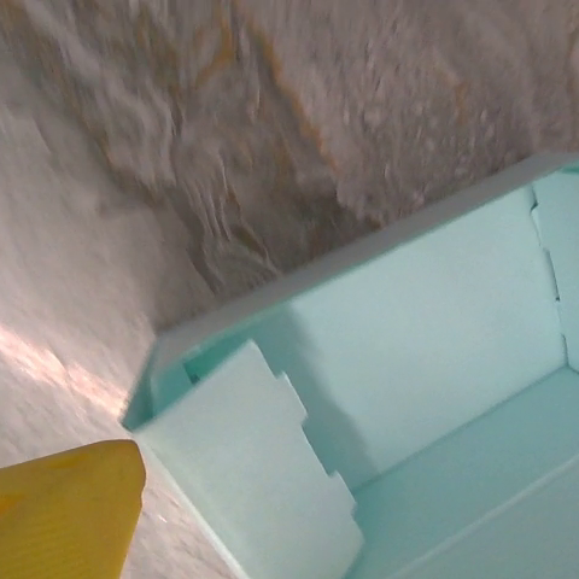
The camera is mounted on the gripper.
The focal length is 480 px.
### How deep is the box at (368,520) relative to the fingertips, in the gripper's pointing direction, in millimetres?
59

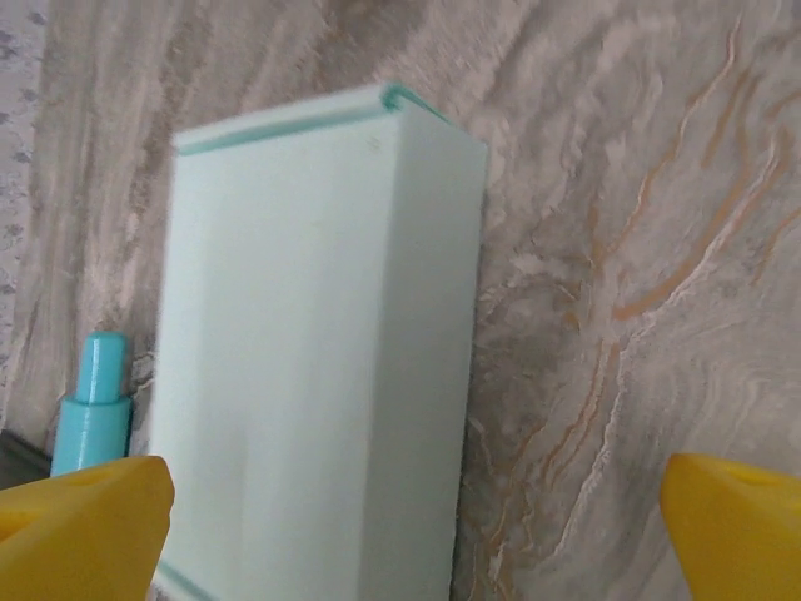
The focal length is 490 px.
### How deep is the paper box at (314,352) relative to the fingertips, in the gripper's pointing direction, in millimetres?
38

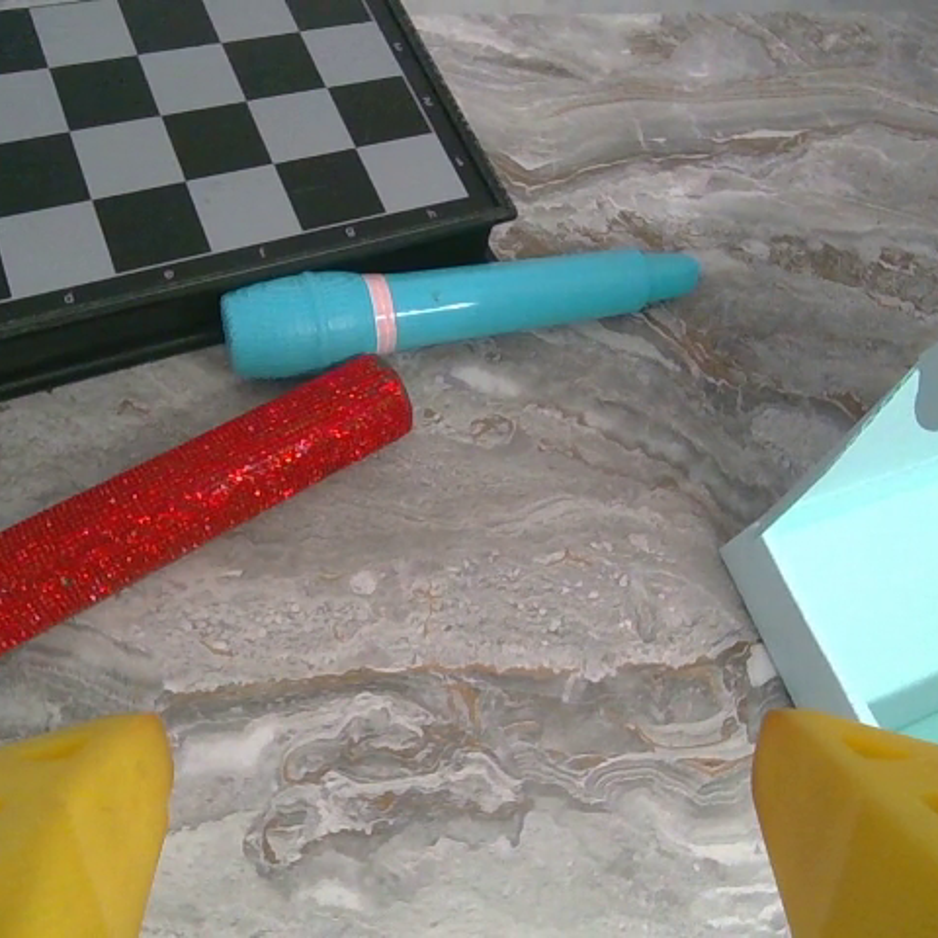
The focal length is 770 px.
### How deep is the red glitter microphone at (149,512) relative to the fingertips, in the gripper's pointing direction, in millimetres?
173

